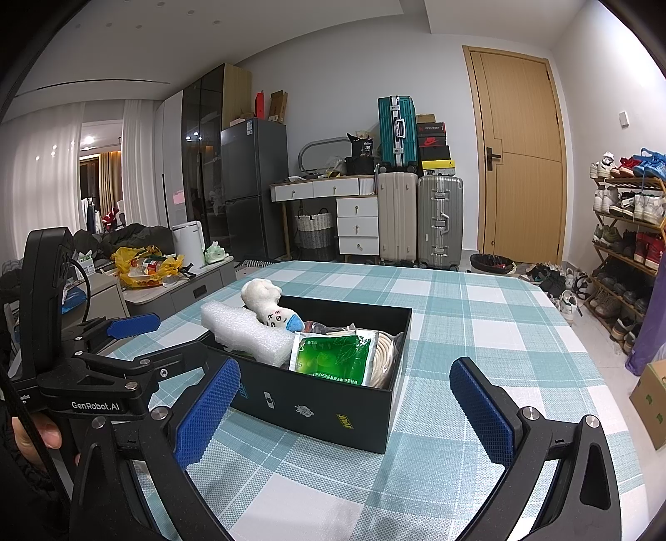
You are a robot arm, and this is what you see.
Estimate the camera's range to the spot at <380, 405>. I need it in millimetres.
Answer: Depth: 149 millimetres.
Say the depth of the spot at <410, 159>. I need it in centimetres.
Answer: It's about 172.2 centimetres away.
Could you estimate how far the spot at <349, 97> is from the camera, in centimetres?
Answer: It's about 197.6 centimetres away.
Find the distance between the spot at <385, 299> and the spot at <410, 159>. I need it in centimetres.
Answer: Best guess: 167.5 centimetres.
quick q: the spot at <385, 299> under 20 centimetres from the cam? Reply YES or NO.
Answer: NO.
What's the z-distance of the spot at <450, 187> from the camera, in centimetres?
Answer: It's roughly 162.3 centimetres from the lens.
